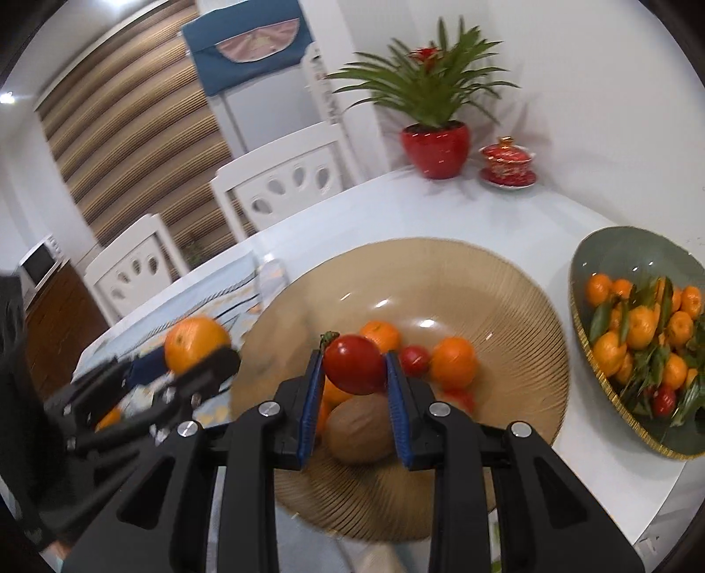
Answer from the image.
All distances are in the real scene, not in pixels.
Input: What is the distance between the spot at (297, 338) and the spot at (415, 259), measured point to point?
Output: 0.148 metres.
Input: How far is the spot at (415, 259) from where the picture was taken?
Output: 0.280 metres.
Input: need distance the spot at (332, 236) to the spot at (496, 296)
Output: 0.318 metres.
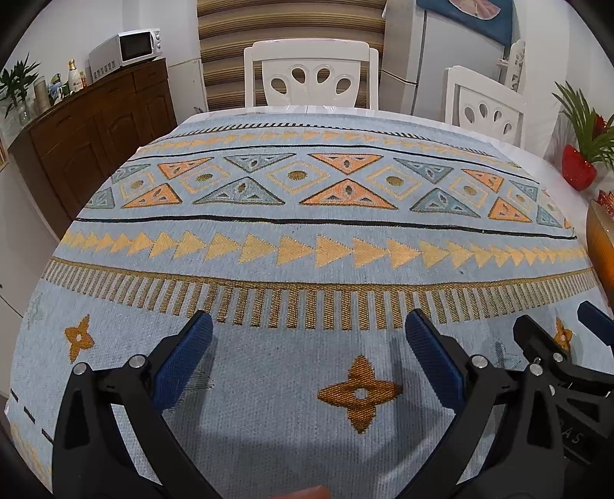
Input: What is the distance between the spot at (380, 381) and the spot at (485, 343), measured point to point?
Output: 0.081 metres.
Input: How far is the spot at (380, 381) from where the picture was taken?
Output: 0.108 metres.
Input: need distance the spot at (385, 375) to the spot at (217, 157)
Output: 0.275 metres.
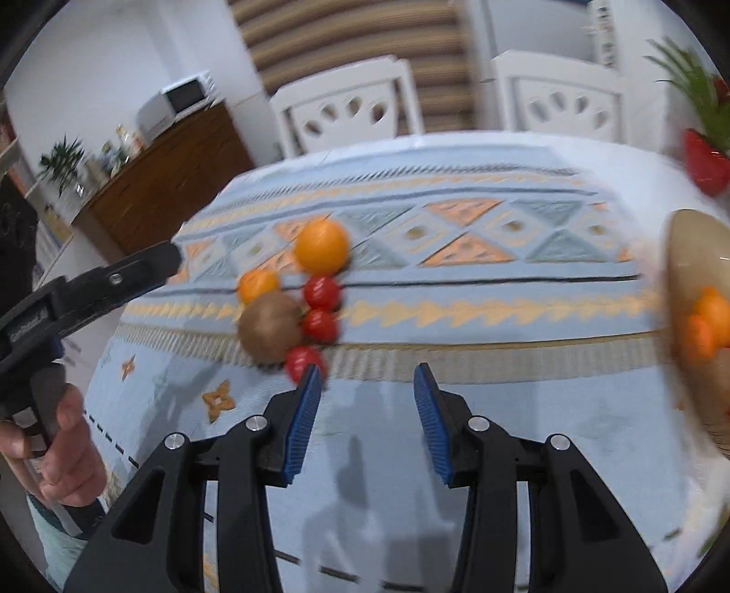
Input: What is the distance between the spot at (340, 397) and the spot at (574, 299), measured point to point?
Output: 0.201 metres.
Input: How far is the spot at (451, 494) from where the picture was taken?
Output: 0.133 metres.
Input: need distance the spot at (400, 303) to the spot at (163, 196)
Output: 1.427 metres.
